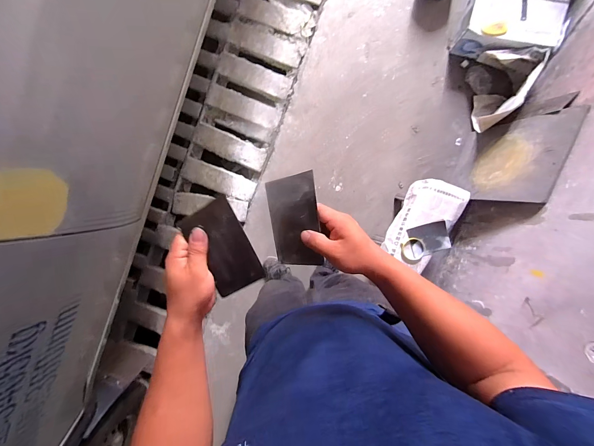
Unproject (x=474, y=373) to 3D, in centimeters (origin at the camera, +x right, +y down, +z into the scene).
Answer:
(21.4, 18.2, 33.0)

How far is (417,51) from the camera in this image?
1.280 m

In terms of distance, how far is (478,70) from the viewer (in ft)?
3.965

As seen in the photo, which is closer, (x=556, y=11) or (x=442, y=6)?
(x=556, y=11)

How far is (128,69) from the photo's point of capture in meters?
0.644

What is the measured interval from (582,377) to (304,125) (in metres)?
1.218

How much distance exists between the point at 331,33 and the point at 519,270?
1248 mm

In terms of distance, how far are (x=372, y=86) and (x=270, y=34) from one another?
22.01 inches

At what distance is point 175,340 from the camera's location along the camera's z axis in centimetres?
33.6

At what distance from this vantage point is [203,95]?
1373 millimetres

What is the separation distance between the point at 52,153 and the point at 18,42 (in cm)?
17.0

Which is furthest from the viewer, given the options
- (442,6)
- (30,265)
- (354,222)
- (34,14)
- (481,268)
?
(442,6)

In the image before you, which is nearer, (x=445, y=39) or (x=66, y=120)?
(x=66, y=120)

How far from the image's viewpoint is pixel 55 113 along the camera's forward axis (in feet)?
1.637

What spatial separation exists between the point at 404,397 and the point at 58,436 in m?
1.081

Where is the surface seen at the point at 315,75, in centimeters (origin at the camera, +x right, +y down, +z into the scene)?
(9.0, -70.4, 130.1)

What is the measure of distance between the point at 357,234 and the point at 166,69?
73.2cm

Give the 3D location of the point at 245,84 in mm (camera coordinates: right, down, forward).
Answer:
(-258, -685, 1355)

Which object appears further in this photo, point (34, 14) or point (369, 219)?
point (369, 219)

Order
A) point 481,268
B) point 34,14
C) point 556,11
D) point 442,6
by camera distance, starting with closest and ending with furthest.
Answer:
point 34,14
point 481,268
point 556,11
point 442,6

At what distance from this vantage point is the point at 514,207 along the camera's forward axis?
962mm

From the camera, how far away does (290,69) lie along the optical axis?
133.9 cm

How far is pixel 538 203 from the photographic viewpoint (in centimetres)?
86.9
